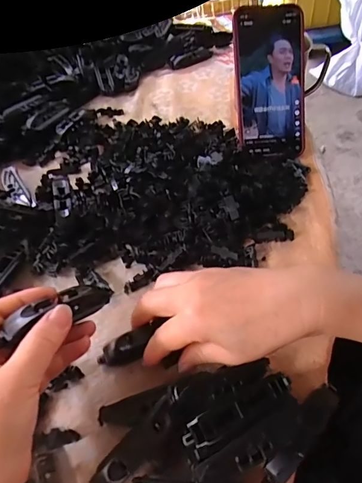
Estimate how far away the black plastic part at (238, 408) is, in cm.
26.5
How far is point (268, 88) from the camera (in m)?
0.425
